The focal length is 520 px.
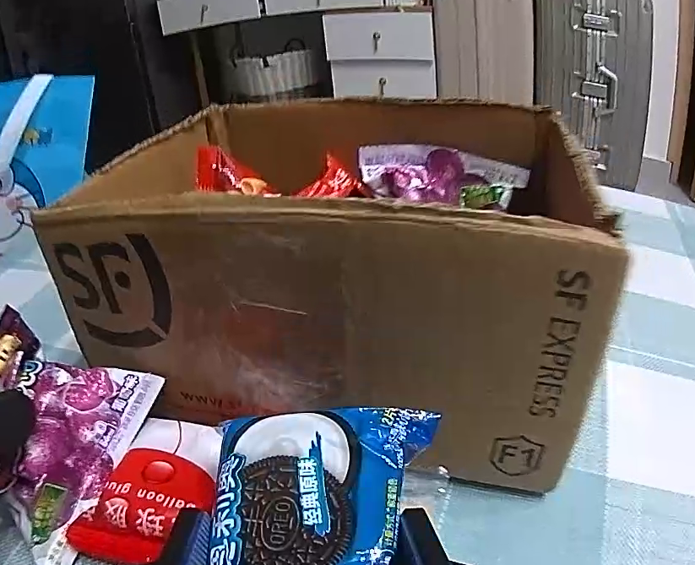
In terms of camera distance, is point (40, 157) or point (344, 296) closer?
point (344, 296)

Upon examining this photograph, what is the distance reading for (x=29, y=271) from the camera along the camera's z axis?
414 millimetres

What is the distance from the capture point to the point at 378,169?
301mm

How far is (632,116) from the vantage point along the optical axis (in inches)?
71.88

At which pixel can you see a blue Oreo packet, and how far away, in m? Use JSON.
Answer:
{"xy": [301, 513], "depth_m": 0.111}

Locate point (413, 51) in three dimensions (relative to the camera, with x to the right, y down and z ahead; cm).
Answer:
(27.7, -95.6, 196.6)

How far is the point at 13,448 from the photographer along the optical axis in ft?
0.498

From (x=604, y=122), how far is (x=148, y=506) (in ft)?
7.161

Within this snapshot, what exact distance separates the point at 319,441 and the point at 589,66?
2.121m

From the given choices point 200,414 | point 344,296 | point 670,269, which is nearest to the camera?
point 344,296

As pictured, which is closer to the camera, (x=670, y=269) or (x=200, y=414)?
(x=200, y=414)

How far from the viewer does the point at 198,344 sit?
0.649 ft

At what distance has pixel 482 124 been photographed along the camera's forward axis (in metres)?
0.285

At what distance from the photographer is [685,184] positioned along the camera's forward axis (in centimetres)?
238.4

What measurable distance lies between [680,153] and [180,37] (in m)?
2.725

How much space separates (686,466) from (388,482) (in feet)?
0.567

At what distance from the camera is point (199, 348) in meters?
0.199

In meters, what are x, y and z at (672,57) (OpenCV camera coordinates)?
(1.743, -1.315, 2.224)

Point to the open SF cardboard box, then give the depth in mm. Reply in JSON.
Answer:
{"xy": [361, 301], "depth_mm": 164}
